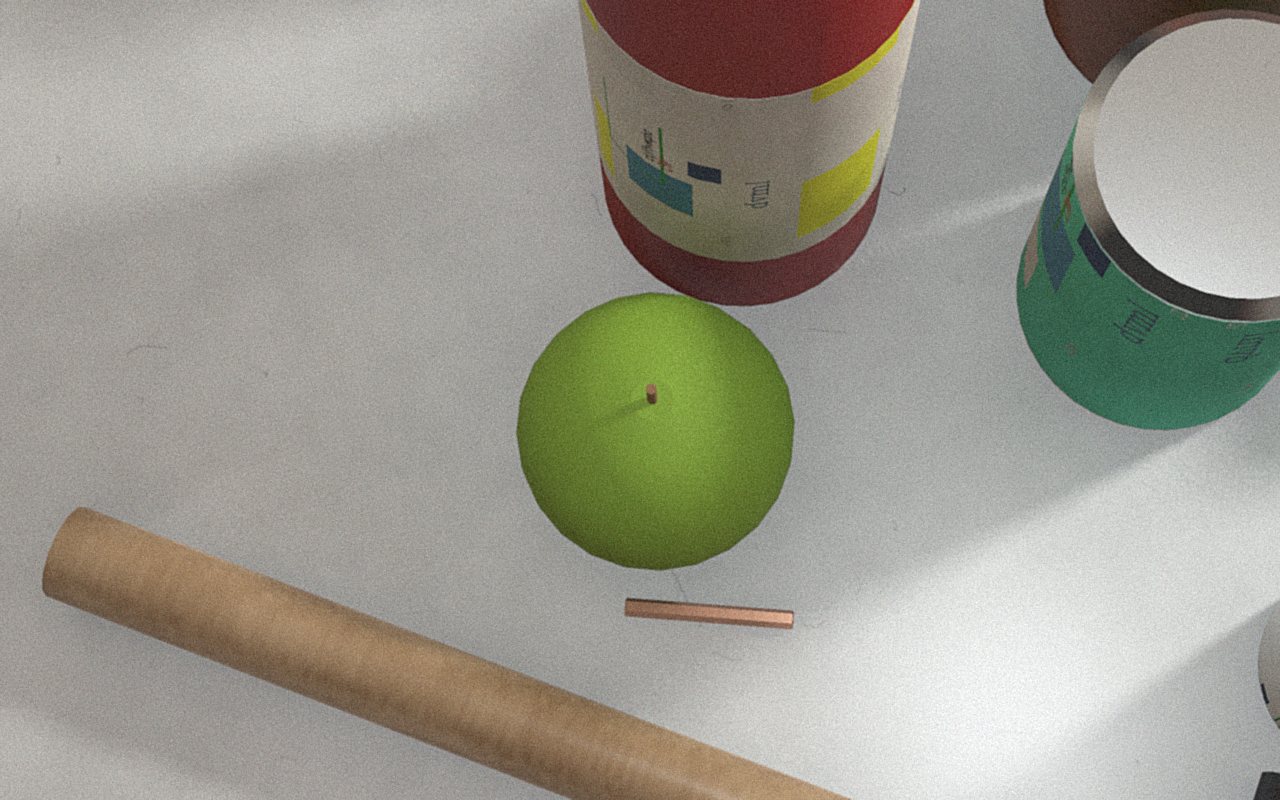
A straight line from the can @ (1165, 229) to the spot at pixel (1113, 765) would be 6 in long.
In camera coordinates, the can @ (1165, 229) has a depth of 20 in.
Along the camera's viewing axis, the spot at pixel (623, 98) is 20 in out.
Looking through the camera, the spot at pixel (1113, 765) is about 23 in away.
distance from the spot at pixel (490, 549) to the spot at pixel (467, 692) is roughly 2 in
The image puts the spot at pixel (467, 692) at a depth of 23 in.
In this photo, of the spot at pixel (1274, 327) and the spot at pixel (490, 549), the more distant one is the spot at pixel (490, 549).
